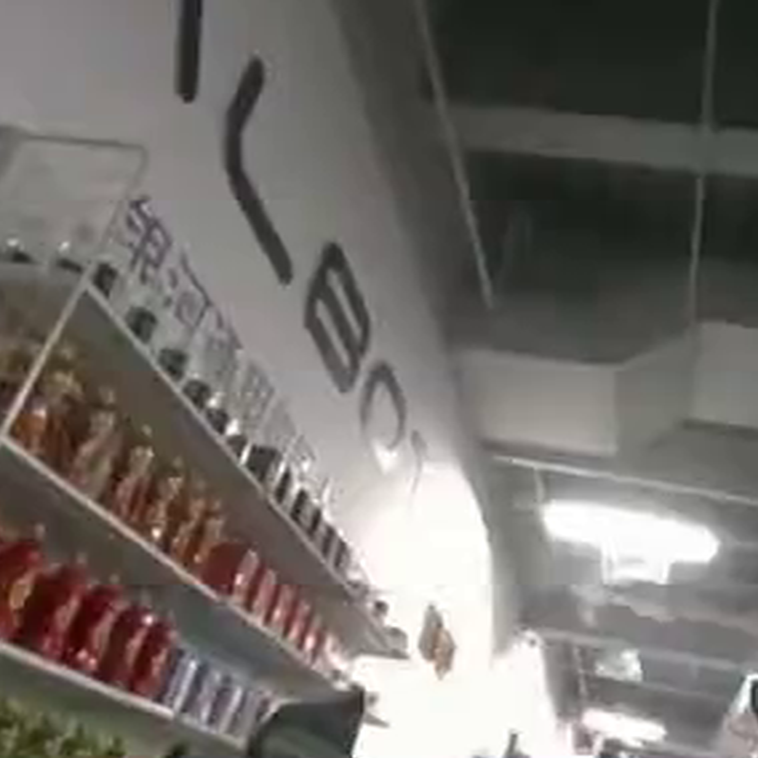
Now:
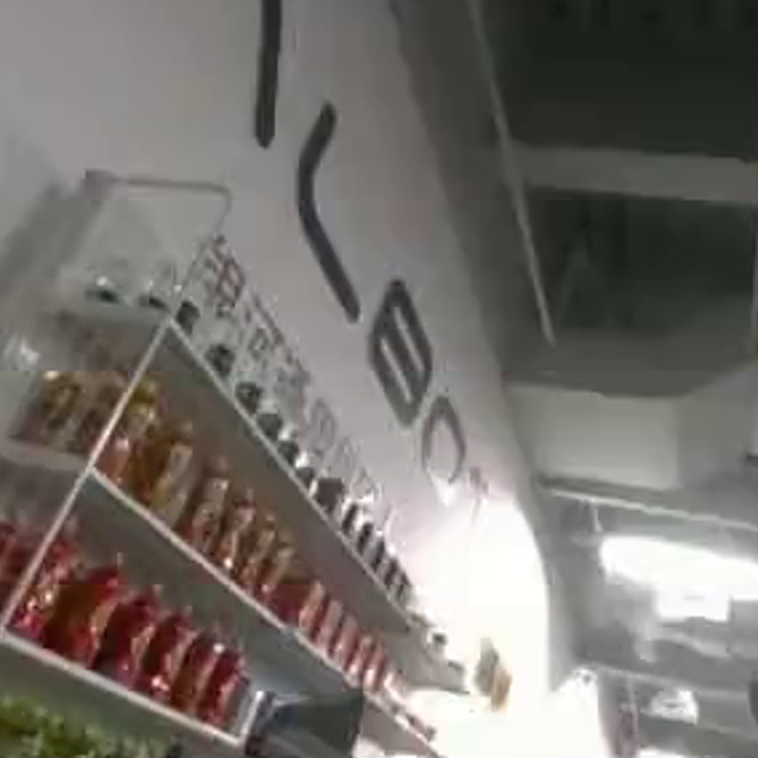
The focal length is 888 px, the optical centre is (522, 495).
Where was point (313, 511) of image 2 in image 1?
[246, 479]
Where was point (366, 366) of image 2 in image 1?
[301, 330]
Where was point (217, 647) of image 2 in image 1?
[147, 619]
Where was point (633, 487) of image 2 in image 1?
[576, 452]
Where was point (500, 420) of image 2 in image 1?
[442, 385]
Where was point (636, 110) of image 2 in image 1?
[574, 71]
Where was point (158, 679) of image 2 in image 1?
[84, 652]
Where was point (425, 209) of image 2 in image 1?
[360, 169]
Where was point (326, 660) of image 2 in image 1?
[262, 628]
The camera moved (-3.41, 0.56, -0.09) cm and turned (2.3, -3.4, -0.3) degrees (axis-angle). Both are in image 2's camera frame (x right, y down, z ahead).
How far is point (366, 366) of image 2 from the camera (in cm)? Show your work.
Match in image 1: (301, 330)
Lens distortion: small
With the camera's turn undone = (301, 330) rotated by (-2.3, 3.4, 0.3) degrees = (358, 368)
Disparity in x = 358 - 366 = -8 px, too small to triangulate
Estimated depth ≈ 341.1 cm
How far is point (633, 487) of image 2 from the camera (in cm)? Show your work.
Match in image 1: (576, 452)
Lens distortion: small
With the camera's turn undone = (576, 452) rotated by (-2.3, 3.4, 0.3) degrees = (629, 488)
Disparity in x = 629 - 633 = -4 px, too small to triangulate
Estimated depth ≈ 583.1 cm
